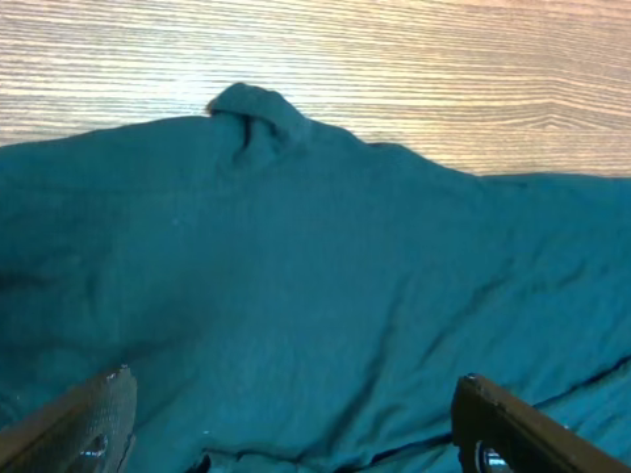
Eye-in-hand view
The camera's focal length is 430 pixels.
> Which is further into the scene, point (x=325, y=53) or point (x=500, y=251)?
point (x=500, y=251)
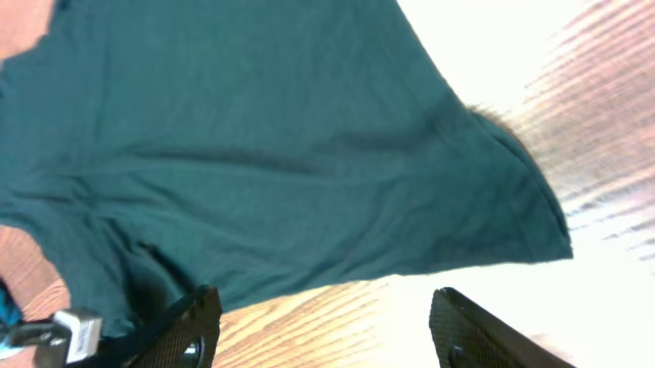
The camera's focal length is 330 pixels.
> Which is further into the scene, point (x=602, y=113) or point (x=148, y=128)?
point (x=148, y=128)
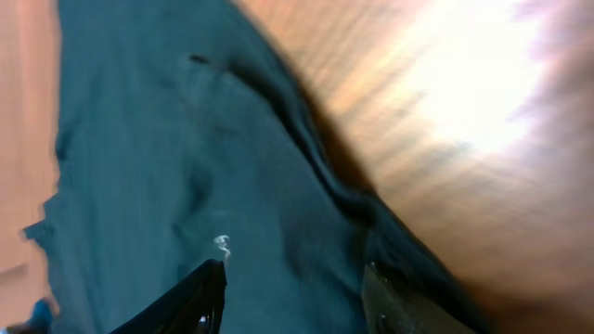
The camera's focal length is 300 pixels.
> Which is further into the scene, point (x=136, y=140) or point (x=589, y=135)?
point (x=136, y=140)
